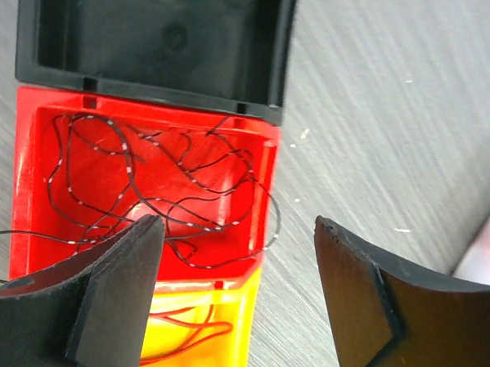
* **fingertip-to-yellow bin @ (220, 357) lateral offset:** Left 20 mm.
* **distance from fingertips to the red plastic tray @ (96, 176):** 154 mm.
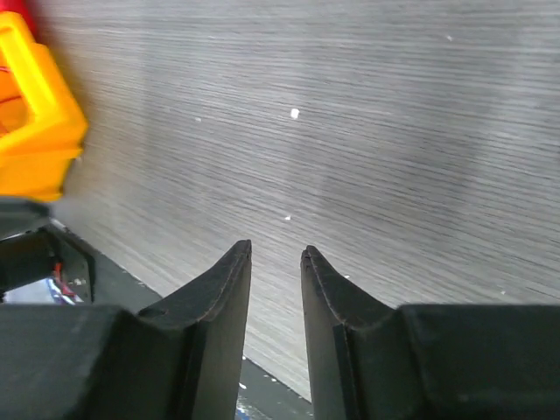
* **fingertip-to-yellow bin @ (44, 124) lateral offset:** Left 200 mm.
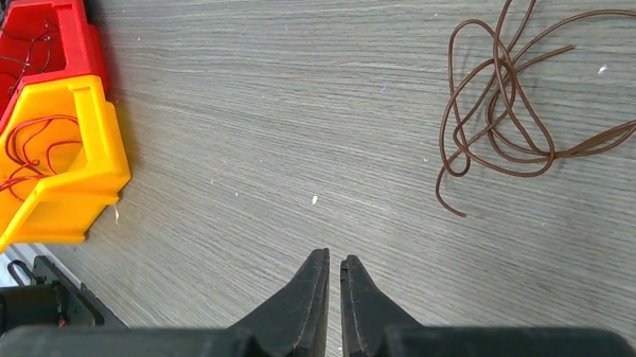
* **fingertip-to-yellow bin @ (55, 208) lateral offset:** Left 282 mm.
